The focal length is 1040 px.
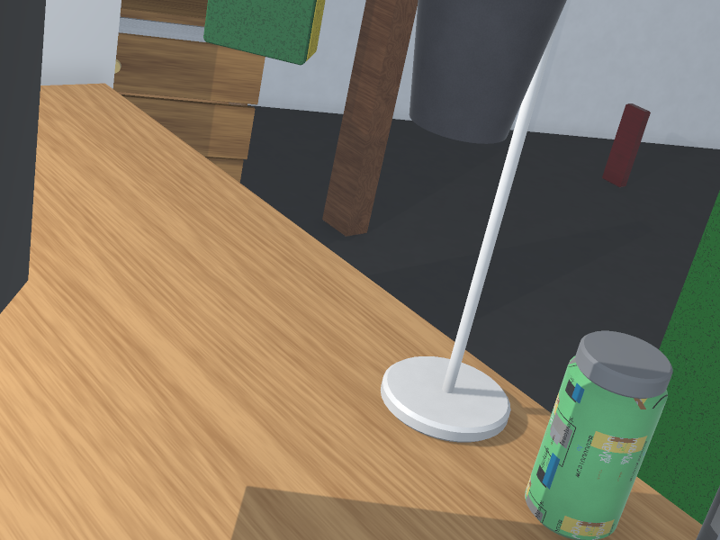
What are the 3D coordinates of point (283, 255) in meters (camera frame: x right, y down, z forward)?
(-0.074, -0.014, 1.007)

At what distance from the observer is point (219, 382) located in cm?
79.2

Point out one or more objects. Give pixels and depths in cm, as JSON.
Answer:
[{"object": "jar", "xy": [598, 435], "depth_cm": 66.6}]

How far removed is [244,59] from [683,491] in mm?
1197

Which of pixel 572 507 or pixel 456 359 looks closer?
pixel 572 507

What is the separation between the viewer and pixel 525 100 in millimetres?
712

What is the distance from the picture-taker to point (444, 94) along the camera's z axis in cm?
55.1

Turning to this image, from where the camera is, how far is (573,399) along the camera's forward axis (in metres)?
0.673

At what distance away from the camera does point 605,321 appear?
107.31 inches

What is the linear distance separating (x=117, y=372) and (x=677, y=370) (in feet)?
4.687

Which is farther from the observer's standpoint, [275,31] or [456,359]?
[456,359]

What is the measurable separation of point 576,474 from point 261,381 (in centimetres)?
25.5

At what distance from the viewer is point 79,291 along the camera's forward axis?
2.860 ft

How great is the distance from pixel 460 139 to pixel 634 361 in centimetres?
20.8

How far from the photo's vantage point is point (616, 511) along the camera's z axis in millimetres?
700

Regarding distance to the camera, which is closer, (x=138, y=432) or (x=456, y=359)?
(x=138, y=432)

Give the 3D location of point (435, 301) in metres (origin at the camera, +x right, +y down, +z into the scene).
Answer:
(0.191, 0.079, 2.638)

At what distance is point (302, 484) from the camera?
2.310ft
